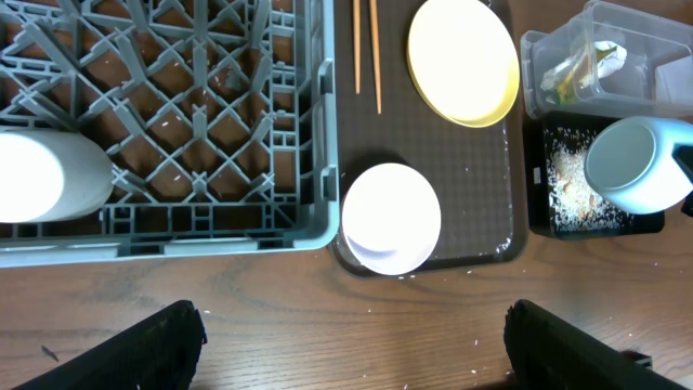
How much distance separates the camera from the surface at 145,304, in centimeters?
32.9 cm
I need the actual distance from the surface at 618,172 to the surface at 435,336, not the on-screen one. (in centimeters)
29.0 cm
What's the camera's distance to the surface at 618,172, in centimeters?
40.1 cm
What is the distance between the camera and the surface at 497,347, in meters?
0.481 m
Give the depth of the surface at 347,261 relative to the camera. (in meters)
0.404 m
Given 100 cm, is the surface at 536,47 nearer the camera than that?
yes
